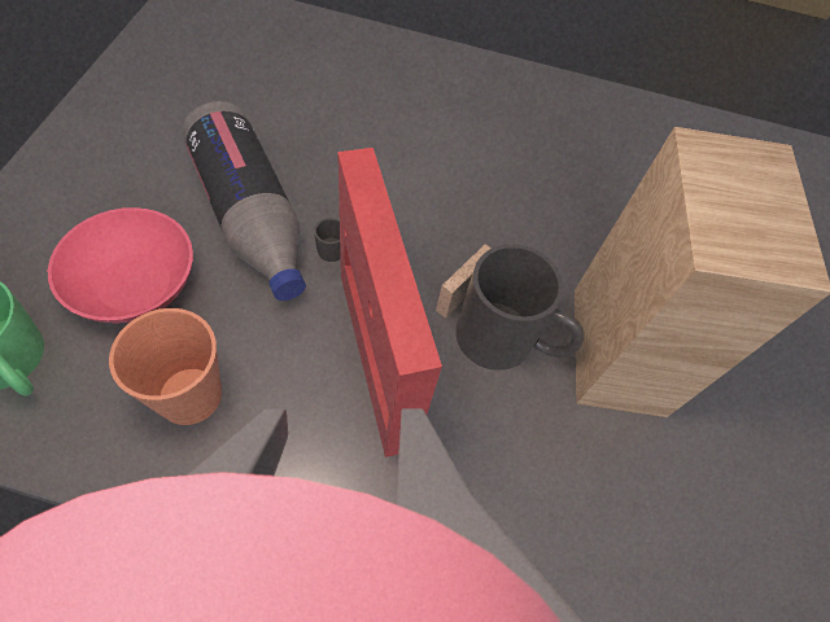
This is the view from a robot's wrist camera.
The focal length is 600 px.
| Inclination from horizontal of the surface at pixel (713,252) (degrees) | 0° |
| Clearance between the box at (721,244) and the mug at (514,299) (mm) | 12 mm |
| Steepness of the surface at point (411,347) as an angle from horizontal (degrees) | 0° |
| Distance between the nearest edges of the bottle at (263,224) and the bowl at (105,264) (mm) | 30 mm |
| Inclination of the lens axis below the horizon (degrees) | 59° |
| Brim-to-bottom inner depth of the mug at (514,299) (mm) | 91 mm |
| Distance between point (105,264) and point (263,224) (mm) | 164 mm |
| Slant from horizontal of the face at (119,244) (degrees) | 43° |
